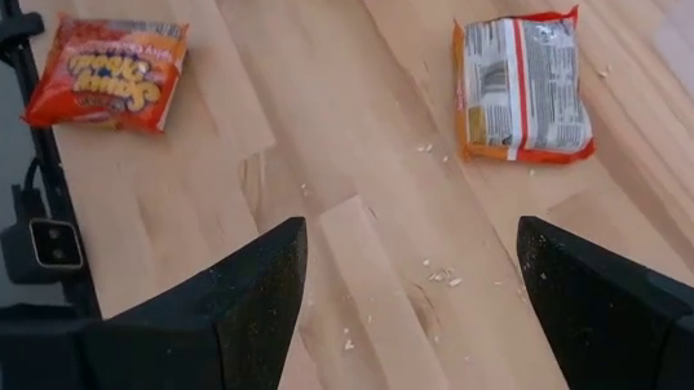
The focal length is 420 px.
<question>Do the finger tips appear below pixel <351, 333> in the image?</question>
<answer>No.</answer>
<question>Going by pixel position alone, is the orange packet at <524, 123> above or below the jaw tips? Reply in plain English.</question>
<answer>The orange packet at <524, 123> appears above the jaw tips in the photo.</answer>
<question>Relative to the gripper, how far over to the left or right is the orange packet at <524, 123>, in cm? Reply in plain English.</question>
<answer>Lining my fingers up with the orange packet at <524, 123> takes a sideways move of 11.1 centimeters right.</answer>
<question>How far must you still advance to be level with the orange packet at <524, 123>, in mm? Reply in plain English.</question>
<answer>The remaining forward travel before the fingers are even with the orange packet at <524, 123> is 245 millimeters.</answer>
